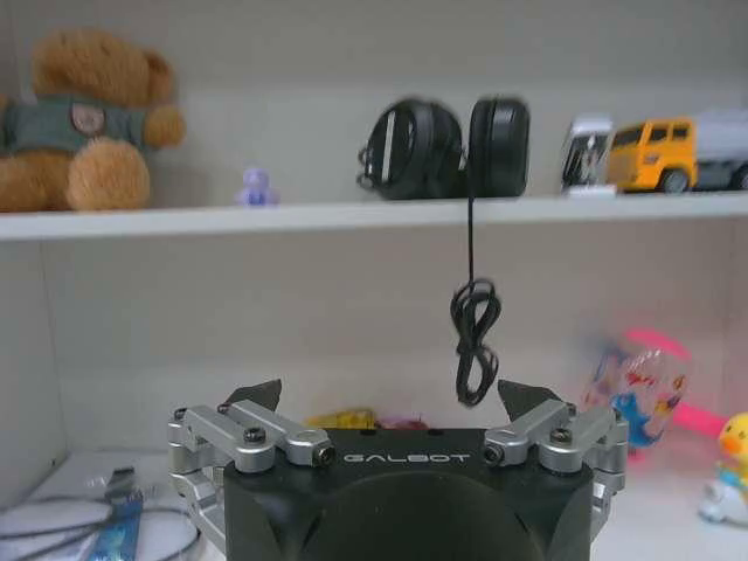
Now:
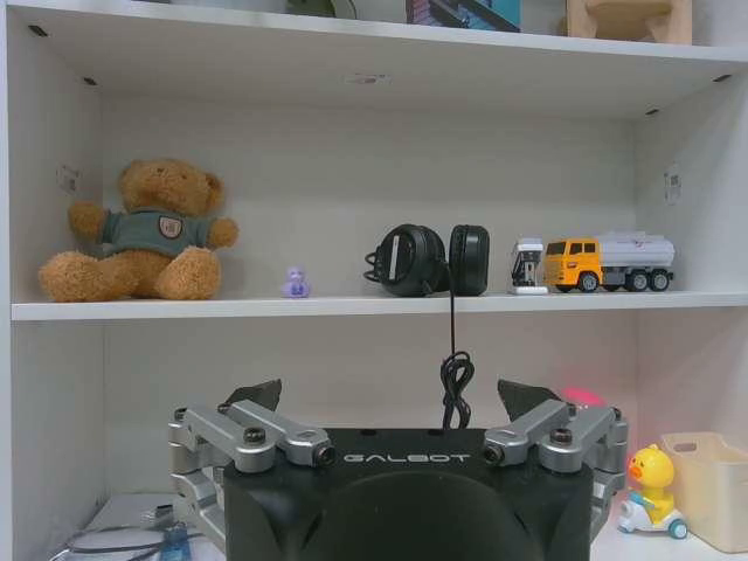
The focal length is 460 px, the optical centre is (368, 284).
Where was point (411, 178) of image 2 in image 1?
[425, 50]
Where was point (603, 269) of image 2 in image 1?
[698, 164]
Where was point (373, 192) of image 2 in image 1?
[372, 71]
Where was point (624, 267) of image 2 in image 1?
[730, 160]
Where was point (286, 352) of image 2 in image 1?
[267, 285]
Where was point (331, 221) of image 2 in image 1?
[317, 114]
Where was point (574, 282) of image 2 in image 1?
[653, 182]
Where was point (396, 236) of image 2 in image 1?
[391, 116]
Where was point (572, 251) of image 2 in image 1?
[652, 139]
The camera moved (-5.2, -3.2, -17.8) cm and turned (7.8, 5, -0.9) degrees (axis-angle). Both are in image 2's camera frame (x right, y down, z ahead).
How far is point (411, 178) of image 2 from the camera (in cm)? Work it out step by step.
Same point in image 1: (425, 50)
Lens distortion: small
With the camera's turn undone = (425, 50) rotated by (-7.8, -5, 0.9) degrees = (385, 126)
Shift in y = 126 - 178 = -52 px
Pixels from centre = 126 - 284 = -158 px
Depth = (focal length * move down - pixels from centre * move ahead) / shift = (460 * (-3.2) - (-158) * (-17.8)) / (-52) = (-1472 - 2812.4) / (-52) = -4284.4 / (-52) = 82.4 cm
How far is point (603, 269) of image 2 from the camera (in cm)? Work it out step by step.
Same point in image 1: (698, 164)
Lens distortion: small
With the camera's turn undone = (698, 164) rotated by (-7.8, -5, 0.9) degrees = (635, 238)
Shift in x = 635 - 603 = 32 px
Pixels from centre = 635 - 368 = 267 px
Depth = (focal length * move right - pixels from centre * move ahead) / shift = (460 * (-5.2) - 267 * (-17.8)) / 32 = (-2392 - (-4752.6)) / 32 = 2360.6 / 32 = 73.8 cm
